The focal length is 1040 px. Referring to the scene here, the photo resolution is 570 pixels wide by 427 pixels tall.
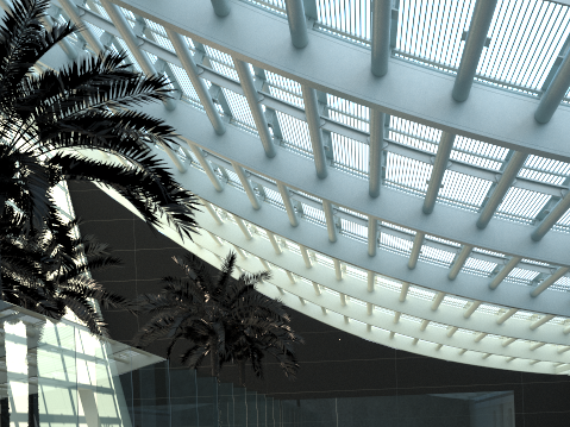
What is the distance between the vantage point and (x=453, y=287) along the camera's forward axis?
23.9m

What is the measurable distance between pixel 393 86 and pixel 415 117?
1.41 ft

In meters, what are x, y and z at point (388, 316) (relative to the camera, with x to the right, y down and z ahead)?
(3.58, 3.53, 35.96)

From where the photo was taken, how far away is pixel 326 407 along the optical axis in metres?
40.7

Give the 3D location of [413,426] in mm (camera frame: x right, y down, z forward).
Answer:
(5080, 8295, 40280)

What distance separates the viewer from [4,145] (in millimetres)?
12170

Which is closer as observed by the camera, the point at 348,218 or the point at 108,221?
the point at 348,218

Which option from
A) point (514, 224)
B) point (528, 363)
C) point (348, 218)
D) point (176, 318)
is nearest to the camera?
point (514, 224)

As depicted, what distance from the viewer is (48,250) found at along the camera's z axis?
79.5ft

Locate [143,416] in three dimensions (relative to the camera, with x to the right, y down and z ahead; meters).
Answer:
(-2.11, 2.97, 15.21)

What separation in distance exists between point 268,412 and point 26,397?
25375 millimetres

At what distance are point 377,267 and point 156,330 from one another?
817 cm

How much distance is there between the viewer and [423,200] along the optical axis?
1816cm

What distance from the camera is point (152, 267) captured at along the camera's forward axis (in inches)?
1722

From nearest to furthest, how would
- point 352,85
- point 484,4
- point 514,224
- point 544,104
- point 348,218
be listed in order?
point 484,4, point 544,104, point 352,85, point 514,224, point 348,218

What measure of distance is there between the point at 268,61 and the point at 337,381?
102ft

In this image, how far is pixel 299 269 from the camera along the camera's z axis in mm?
30393

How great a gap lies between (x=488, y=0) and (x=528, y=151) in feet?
10.0

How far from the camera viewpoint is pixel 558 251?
58.4 feet

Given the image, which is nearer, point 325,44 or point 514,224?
point 325,44

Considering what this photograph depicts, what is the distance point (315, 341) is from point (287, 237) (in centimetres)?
1879

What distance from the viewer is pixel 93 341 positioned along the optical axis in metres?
12.8

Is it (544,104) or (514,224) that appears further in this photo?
(514,224)
